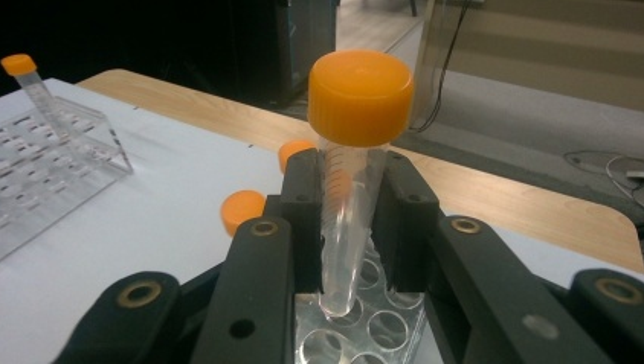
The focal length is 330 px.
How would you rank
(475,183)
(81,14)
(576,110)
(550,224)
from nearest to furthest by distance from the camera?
(550,224), (475,183), (81,14), (576,110)

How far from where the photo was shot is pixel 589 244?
31.0cm

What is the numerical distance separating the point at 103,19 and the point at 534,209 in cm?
144.4

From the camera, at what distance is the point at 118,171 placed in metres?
0.358

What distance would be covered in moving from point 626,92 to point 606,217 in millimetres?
1111

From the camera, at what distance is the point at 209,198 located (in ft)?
1.084

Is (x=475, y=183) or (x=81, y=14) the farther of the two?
(x=81, y=14)

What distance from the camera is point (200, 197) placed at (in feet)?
1.091

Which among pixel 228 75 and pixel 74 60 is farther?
pixel 228 75

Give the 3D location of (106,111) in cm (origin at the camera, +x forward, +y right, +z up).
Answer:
(45.5, -29.9, 9.7)

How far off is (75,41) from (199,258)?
4.098 ft

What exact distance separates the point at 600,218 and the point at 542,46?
1.076 m

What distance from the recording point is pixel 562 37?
110.5 cm

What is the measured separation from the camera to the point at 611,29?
1035mm

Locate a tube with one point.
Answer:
(350,188)

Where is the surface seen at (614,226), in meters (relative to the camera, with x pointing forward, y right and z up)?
(0.328, 0.291, -0.044)

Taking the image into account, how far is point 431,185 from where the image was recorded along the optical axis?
372 millimetres

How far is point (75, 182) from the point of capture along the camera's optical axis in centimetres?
33.7
